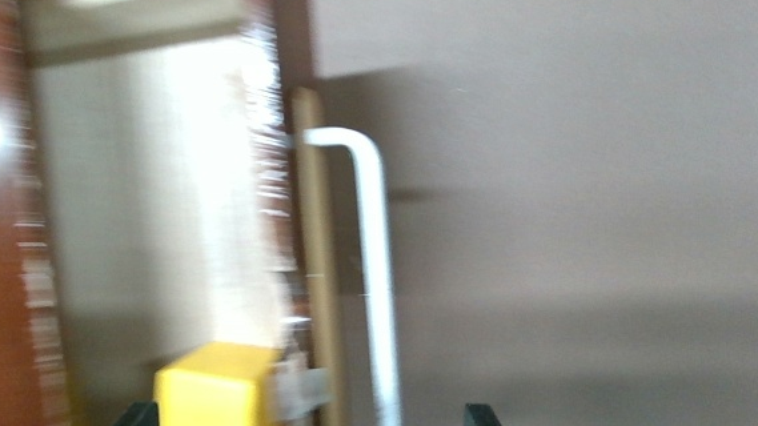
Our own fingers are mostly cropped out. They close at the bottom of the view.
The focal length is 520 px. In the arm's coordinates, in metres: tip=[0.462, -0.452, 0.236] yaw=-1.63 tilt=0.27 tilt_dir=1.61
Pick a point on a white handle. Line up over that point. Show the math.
White handle: pixel (386, 410)
Spot straight below the gripper: (416, 266)
Offset right in the image ~ 0.006 m (as if seen from straight overhead; perspective puts the point's pixel left of the landing spot)
Offset up in the image ~ -0.043 m
Image right, in the arm's axes = (cos(yaw), sin(yaw)) = (cos(-1.63), sin(-1.63)) = (-0.059, -0.998)
Image up, in the arm's axes = (-sin(yaw), cos(yaw)) = (0.998, -0.059)
Move = offset right * image right + offset up * image up = 0.006 * (-0.059, -0.998) + (-0.043) * (0.998, -0.059) = (-0.043, -0.003) m
Target = tip + move = (0.462, -0.452) + (-0.043, -0.003) = (0.419, -0.455) m
Length of the move = sqrt((-0.043)**2 + (-0.003)**2) = 0.043 m
Lined up already (within 0.02 m)? 0.043 >= 0.02, so no
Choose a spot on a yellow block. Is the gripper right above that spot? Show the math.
Yellow block: pixel (212, 394)
Spot straight below the gripper: (416, 266)
Offset right in the image ~ -0.076 m
Offset up in the image ~ -0.032 m
Image right, in the arm's axes = (cos(yaw), sin(yaw)) = (cos(-1.63), sin(-1.63)) = (-0.059, -0.998)
Image up, in the arm's axes = (-sin(yaw), cos(yaw)) = (0.998, -0.059)
Move = offset right * image right + offset up * image up = -0.076 * (-0.059, -0.998) + (-0.032) * (0.998, -0.059) = (-0.027, 0.078) m
Target = tip + move = (0.462, -0.452) + (-0.027, 0.078) = (0.435, -0.374) m
Length of the move = sqrt((-0.027)**2 + 0.078**2) = 0.083 m
Lined up (within 0.02 m)? 0.083 >= 0.02, so no
